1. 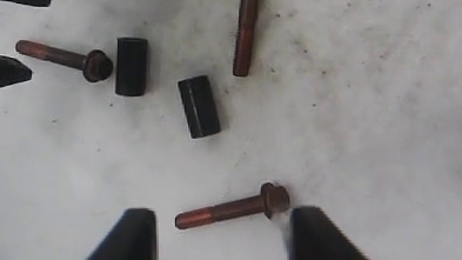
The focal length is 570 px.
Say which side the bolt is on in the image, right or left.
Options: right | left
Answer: left
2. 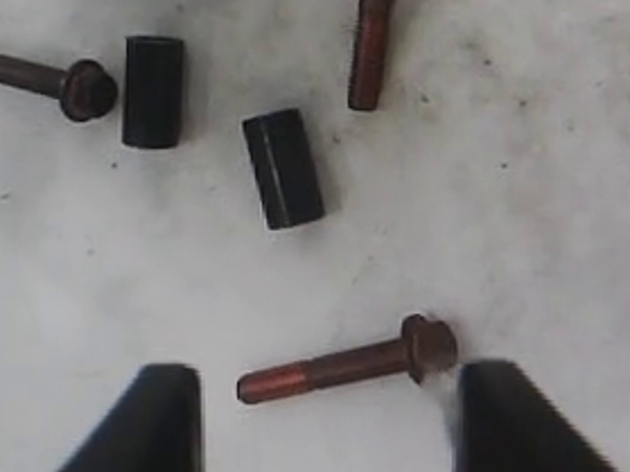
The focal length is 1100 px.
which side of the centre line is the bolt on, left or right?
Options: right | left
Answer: left
